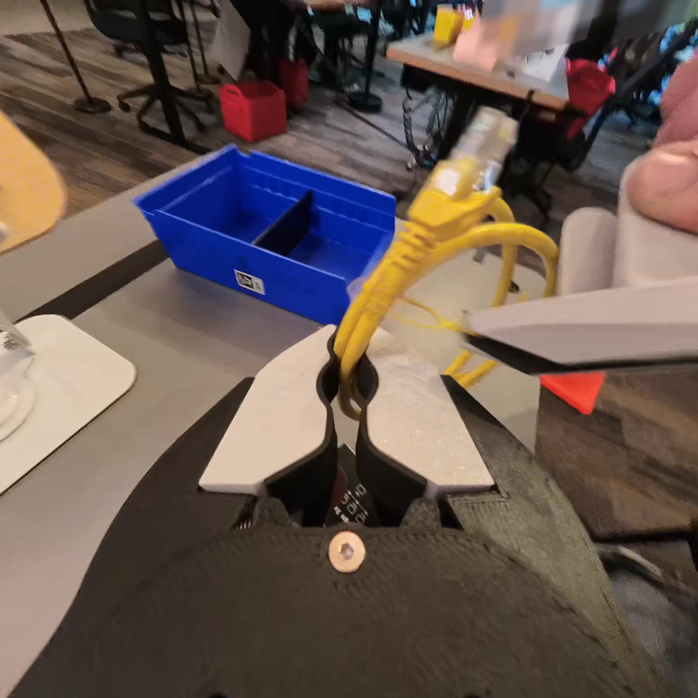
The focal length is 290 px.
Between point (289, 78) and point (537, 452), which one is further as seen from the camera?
point (289, 78)

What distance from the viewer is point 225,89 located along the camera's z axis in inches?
82.67

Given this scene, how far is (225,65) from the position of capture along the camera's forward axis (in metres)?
2.690

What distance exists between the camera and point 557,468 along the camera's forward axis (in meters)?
1.086

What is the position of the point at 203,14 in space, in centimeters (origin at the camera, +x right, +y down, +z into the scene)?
(-212.8, -488.7, 428.1)

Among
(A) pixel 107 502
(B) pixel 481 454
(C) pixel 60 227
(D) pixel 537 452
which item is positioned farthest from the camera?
(D) pixel 537 452

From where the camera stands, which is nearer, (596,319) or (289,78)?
(596,319)

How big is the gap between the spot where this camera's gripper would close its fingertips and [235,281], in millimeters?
320

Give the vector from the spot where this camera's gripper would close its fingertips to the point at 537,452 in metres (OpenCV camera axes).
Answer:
(0.717, 0.405, 0.973)

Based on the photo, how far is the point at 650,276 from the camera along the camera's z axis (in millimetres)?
73

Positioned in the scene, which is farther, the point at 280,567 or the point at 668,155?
the point at 668,155

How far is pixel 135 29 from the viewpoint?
177.0 centimetres

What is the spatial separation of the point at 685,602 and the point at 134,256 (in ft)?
2.415

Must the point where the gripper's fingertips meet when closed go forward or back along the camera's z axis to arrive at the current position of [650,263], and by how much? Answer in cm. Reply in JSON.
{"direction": "back", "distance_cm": 6.8}

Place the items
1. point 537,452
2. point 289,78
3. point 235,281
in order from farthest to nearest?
1. point 289,78
2. point 537,452
3. point 235,281

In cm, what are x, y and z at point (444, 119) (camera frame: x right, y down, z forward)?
(89.2, -215.1, 274.8)

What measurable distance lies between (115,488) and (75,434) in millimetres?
73

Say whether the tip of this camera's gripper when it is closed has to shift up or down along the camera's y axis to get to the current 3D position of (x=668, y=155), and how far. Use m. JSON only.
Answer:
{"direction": "up", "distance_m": 0.040}

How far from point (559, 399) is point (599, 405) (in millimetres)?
183

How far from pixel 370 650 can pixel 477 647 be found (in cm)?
1.5

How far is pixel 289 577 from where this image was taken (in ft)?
0.151

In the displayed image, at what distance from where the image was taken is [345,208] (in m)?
0.477

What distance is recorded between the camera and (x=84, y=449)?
28.2 centimetres

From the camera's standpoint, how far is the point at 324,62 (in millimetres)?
3078

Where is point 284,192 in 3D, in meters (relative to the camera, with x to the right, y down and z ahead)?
(-0.110, -0.265, 0.494)

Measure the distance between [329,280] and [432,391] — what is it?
26.3 centimetres
